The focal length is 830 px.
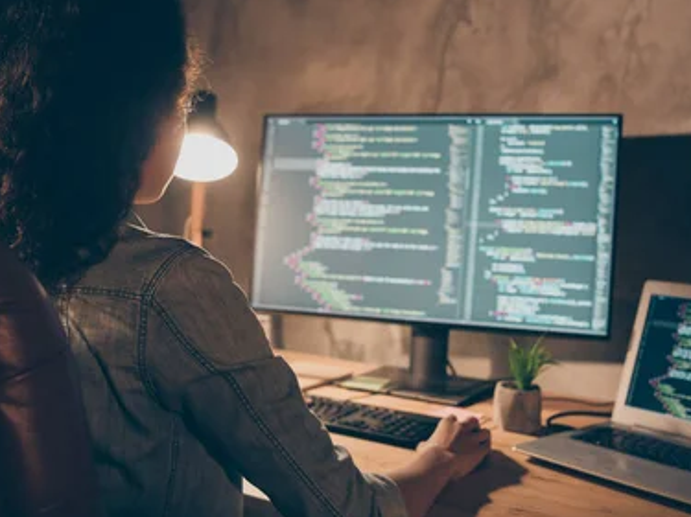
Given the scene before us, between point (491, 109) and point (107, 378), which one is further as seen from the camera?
point (491, 109)

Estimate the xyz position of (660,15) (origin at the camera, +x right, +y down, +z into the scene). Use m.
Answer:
(0.57, -0.44, 1.51)

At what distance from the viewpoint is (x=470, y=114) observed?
1.49 metres

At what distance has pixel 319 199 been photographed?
1.60 meters

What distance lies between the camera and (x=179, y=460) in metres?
0.85

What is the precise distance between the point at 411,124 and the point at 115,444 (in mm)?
905

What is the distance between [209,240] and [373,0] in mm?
682

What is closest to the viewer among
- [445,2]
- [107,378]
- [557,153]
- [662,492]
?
[107,378]

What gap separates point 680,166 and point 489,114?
36 centimetres

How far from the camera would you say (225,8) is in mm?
1993

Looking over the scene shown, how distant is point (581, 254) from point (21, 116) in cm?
95

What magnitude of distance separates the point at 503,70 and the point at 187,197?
33.9 inches

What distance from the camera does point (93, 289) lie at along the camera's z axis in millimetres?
806

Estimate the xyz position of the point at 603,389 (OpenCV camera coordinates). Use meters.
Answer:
(0.49, 0.25, 1.57)

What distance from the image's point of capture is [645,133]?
5.02 ft

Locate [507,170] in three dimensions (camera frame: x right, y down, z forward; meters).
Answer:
(0.28, -0.16, 1.46)

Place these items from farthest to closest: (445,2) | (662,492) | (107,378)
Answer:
(445,2), (662,492), (107,378)

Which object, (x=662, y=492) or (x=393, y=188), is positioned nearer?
(x=662, y=492)

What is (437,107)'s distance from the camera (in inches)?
68.4

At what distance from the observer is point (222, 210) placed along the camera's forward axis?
6.58 ft

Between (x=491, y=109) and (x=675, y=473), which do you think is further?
(x=491, y=109)

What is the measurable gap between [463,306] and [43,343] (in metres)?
1.07

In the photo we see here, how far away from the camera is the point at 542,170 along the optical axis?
4.70 feet
